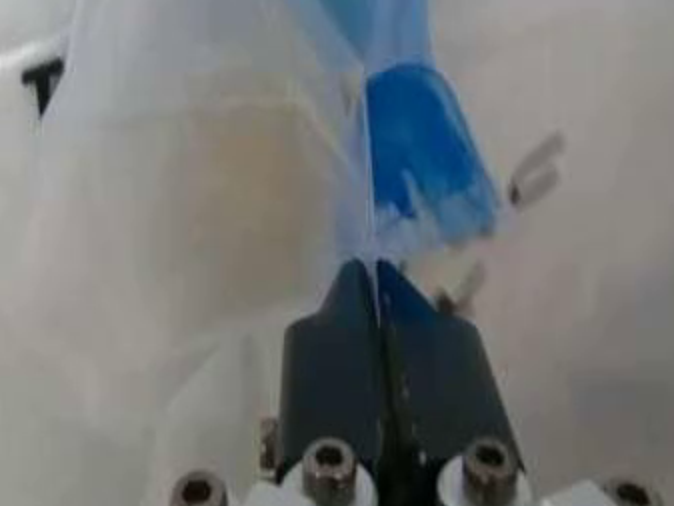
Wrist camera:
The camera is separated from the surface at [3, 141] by 25.5 cm.
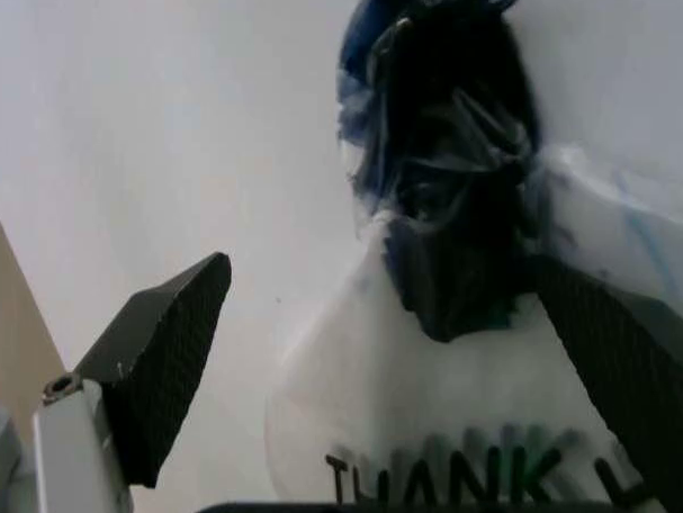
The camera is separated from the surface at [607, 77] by 10.5 cm.
